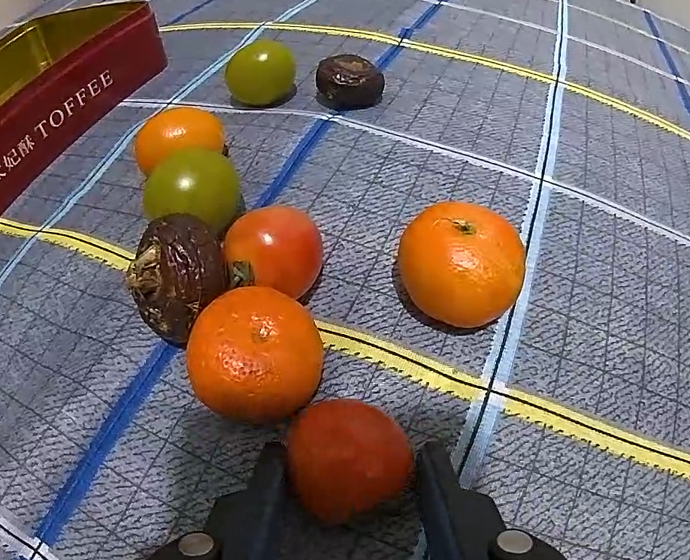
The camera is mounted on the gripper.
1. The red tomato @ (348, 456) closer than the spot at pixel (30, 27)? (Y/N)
Y
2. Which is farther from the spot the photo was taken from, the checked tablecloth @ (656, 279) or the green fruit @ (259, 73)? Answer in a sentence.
The green fruit is further.
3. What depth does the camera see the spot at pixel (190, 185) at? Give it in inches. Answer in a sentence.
It's about 6.0 inches away.
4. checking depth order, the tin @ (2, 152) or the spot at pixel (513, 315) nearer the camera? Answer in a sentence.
The spot at pixel (513, 315) is closest.
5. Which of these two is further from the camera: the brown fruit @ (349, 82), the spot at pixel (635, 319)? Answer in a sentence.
The brown fruit @ (349, 82), it's more distant.
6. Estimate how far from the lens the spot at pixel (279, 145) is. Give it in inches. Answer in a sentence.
It's 8.1 inches away.
